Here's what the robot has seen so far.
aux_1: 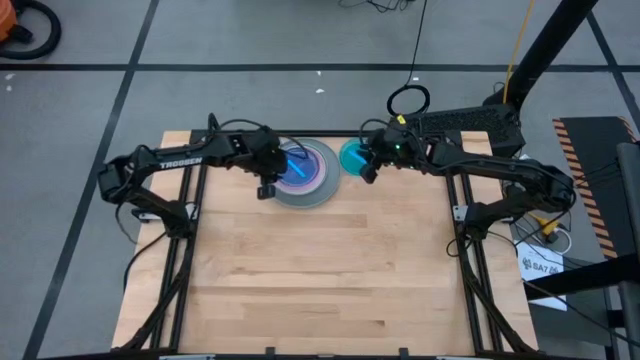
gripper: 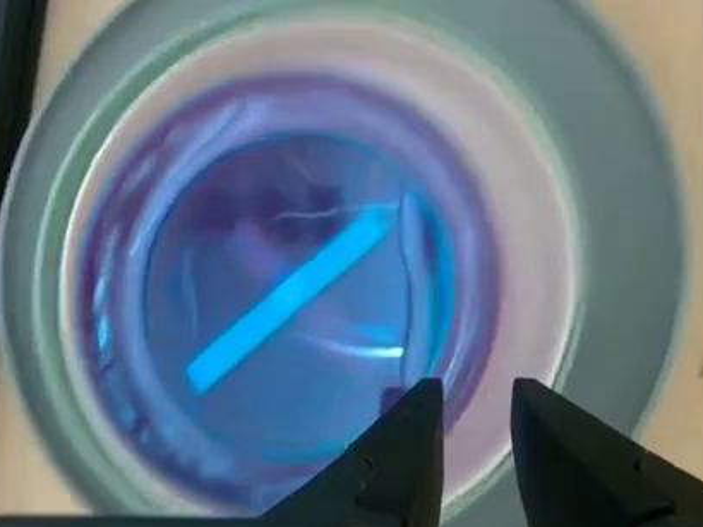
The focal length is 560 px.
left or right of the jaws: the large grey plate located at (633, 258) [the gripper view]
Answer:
Right
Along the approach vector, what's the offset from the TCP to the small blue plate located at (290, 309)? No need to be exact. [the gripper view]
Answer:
10 cm
